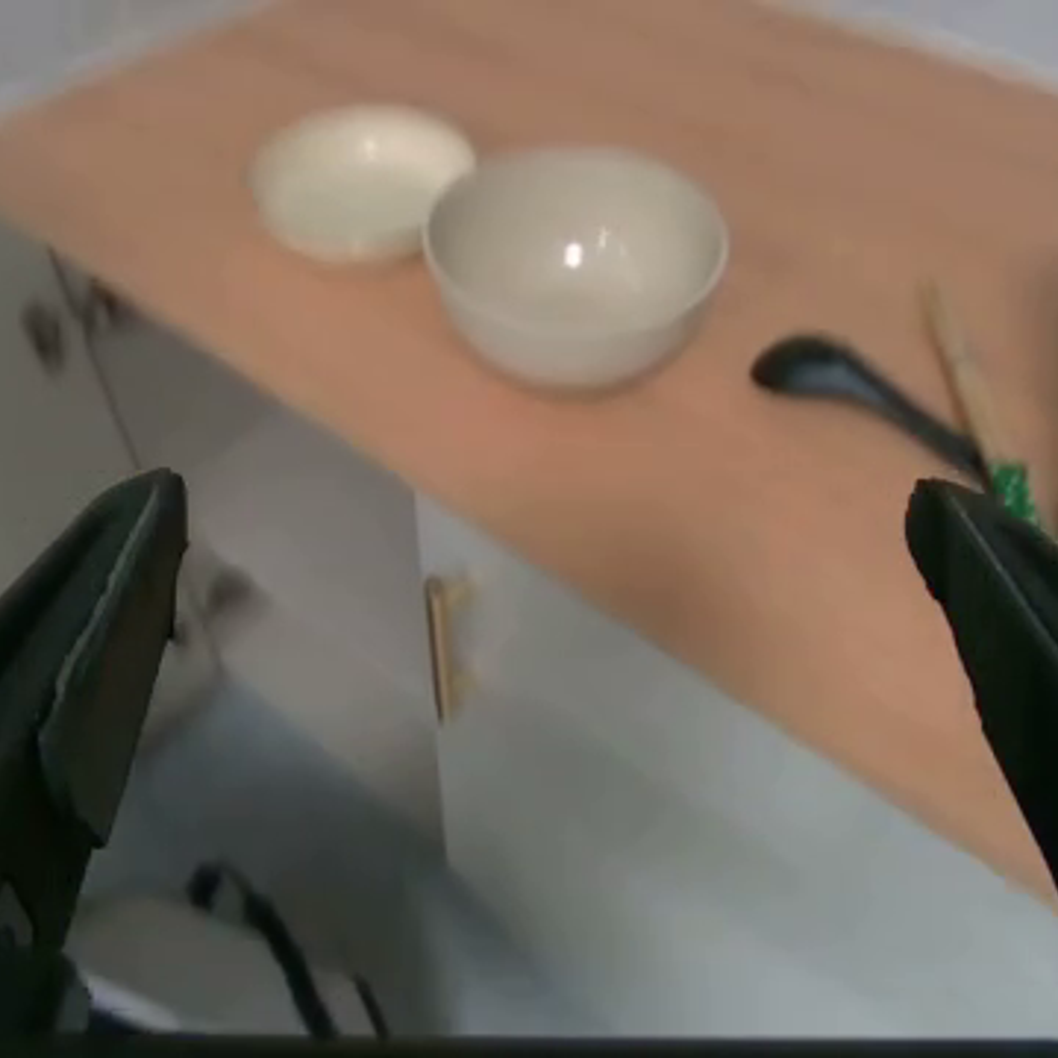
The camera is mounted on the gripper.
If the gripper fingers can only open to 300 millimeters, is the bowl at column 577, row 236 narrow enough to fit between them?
Yes

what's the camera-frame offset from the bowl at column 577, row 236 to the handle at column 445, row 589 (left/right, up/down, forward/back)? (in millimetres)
Left: 73 millimeters, down: 194 millimeters, forward: 37 millimeters

